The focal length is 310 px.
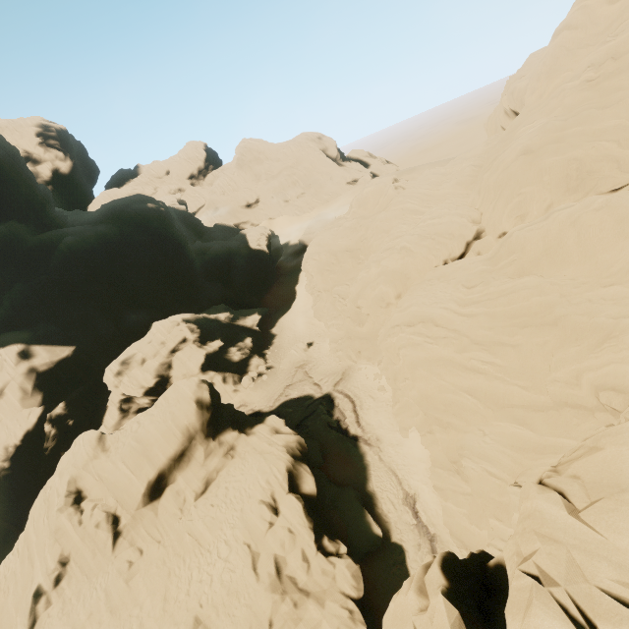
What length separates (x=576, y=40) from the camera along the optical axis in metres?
24.3

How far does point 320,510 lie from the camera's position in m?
22.6

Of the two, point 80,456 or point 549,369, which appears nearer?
point 549,369

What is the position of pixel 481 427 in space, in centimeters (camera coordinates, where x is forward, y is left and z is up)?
(1912, -1013, -684)

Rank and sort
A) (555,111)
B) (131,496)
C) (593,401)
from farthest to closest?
1. (555,111)
2. (131,496)
3. (593,401)

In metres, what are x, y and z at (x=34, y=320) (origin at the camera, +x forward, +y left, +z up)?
(41.66, 37.04, -0.85)

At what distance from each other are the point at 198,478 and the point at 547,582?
22.3 m

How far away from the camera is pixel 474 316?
21.0 meters

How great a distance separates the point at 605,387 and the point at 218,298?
5465 centimetres

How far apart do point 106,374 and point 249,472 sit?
81.2 ft

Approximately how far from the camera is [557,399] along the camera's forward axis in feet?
52.6

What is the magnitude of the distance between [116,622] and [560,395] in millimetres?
25475

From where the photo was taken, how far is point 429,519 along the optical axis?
20812 millimetres

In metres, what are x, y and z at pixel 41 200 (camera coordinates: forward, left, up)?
(51.84, 44.96, 18.87)

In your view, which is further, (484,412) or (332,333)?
(332,333)

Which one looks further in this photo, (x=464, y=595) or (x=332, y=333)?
(x=332, y=333)

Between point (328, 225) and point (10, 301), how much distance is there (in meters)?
45.3

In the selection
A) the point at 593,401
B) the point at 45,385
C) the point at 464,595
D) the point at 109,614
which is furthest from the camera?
the point at 45,385

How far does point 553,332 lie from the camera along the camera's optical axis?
16.8m

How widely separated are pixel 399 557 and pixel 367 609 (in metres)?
3.40

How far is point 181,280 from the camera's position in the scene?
54719mm

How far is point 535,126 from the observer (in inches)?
956

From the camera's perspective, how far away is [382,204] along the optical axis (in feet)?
129
